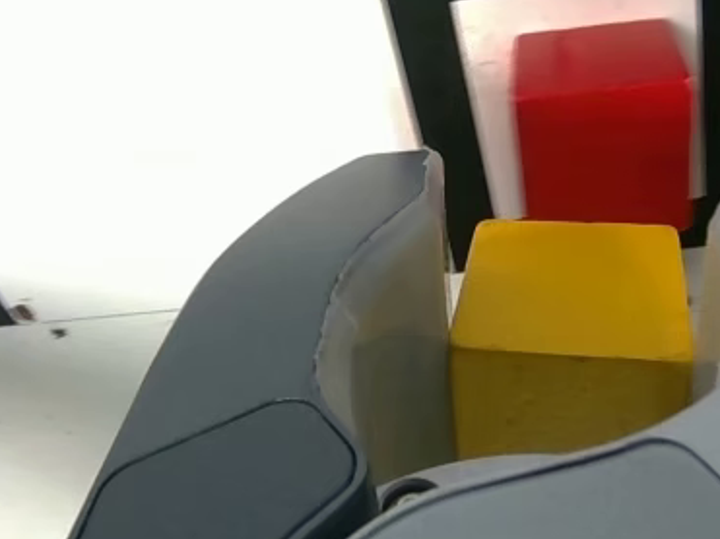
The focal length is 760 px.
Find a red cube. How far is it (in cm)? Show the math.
Pixel: (602, 92)
Edges: (517, 124), (691, 124)
Size in the image = 691 − 517 = 174 px
True size ≈ 3.8 cm
Depth = focal length × true size ÷ size in the image = 760 × 3.8 ÷ 174 = 16.6 cm
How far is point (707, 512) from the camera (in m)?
0.057
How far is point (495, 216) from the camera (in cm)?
23.4
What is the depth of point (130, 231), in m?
0.253
